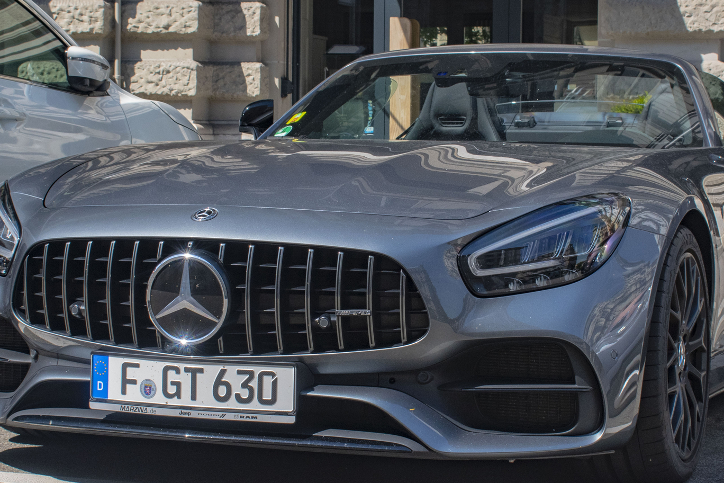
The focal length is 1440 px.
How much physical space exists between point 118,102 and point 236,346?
299cm

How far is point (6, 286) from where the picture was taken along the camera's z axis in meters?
3.90

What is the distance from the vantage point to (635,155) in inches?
166

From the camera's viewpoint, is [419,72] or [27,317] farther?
[419,72]

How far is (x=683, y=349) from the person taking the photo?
3914mm

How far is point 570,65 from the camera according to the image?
4.95 meters

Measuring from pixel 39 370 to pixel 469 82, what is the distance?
1910mm

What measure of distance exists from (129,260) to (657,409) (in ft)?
4.56

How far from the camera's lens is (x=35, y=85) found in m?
5.87

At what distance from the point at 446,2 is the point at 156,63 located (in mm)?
2571

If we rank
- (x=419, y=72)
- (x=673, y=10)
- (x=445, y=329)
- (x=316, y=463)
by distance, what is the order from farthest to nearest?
1. (x=673, y=10)
2. (x=419, y=72)
3. (x=316, y=463)
4. (x=445, y=329)

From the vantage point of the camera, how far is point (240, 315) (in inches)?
139

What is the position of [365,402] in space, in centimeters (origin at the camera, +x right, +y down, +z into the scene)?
(1, 38, 343)

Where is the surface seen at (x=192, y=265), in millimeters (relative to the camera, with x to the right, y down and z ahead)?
(-419, 58, 3569)

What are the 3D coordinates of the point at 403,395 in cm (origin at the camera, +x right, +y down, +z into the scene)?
(10, 37, 345)

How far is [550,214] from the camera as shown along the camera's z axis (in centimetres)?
355

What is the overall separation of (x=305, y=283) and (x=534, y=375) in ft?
1.96

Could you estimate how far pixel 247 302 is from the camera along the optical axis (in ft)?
11.5

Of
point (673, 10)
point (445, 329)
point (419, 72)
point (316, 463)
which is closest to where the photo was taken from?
point (445, 329)

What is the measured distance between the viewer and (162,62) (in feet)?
41.2

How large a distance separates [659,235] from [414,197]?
641mm

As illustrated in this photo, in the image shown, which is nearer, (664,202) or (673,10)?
(664,202)

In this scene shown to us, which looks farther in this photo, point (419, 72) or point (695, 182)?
point (419, 72)
